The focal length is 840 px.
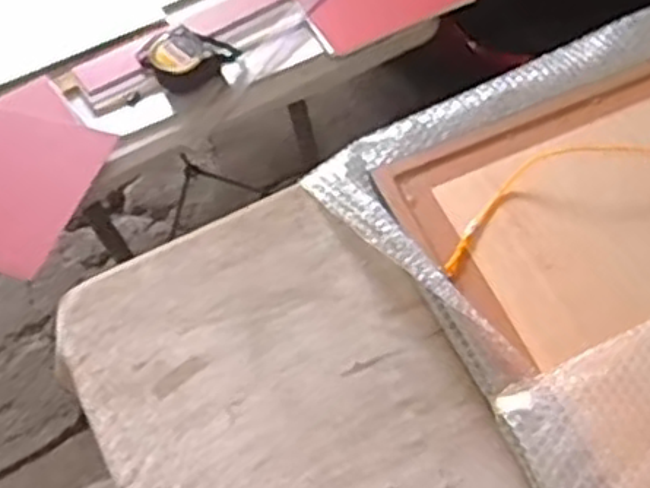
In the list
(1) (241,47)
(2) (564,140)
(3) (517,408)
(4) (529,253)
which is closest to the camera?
(3) (517,408)

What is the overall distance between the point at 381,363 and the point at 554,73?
40.3 centimetres

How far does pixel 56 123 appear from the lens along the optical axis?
3.399 ft

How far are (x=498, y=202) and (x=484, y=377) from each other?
0.194 metres

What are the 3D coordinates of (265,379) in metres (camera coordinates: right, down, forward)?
(-0.054, 0.129, 0.813)

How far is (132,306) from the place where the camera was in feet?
2.884

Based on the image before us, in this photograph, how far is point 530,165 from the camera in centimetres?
86.6

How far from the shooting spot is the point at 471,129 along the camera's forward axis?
922 millimetres

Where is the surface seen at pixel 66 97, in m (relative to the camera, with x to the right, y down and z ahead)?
(-0.294, -0.169, 1.055)

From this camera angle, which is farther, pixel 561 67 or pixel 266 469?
pixel 561 67

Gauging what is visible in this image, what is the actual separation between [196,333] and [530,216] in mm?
352

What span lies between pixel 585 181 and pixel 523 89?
15.5 centimetres

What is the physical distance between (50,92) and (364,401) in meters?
0.551

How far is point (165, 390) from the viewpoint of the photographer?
32.53 inches

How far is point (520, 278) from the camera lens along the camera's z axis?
795 millimetres

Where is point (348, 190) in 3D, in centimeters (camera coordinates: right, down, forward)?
(2.7, -5.5, 89.1)

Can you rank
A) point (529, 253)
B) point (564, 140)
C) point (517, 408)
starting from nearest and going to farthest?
point (517, 408)
point (529, 253)
point (564, 140)

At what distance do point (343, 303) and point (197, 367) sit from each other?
153 millimetres

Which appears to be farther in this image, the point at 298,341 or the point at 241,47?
the point at 241,47

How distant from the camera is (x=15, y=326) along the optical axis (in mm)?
1775

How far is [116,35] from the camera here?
111.7 cm

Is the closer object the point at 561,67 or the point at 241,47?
the point at 561,67

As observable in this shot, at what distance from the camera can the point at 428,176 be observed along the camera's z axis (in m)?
0.880
